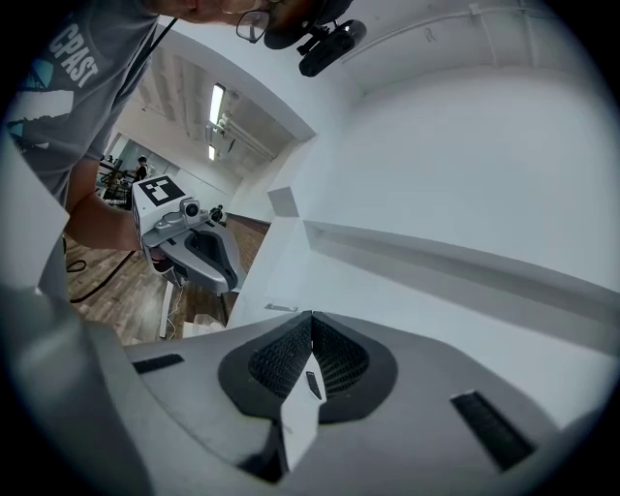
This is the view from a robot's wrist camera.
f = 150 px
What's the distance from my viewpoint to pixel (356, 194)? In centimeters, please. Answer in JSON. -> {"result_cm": 67.0}
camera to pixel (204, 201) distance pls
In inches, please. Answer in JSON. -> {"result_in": 161.7}
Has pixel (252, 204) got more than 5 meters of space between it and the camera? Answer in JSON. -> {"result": false}
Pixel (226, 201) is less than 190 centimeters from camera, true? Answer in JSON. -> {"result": false}
